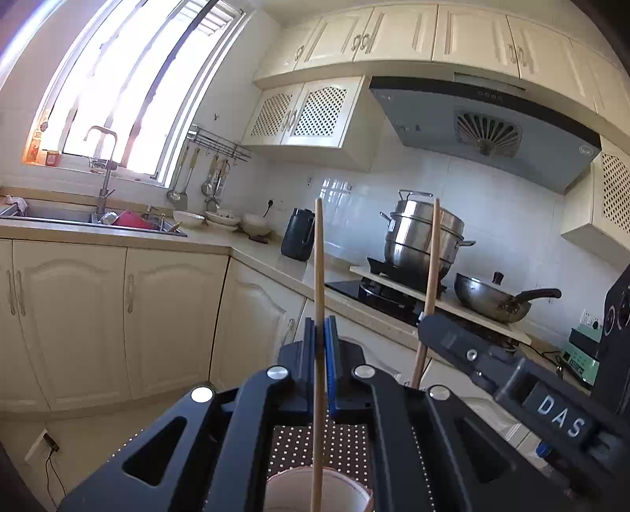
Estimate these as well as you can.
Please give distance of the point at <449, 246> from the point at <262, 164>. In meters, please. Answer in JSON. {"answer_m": 1.316}
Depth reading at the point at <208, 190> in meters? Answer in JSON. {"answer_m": 1.312}
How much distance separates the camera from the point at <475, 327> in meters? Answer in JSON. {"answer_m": 0.653}
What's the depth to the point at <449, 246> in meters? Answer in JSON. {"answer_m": 0.734}
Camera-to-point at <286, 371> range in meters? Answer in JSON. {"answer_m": 0.079}
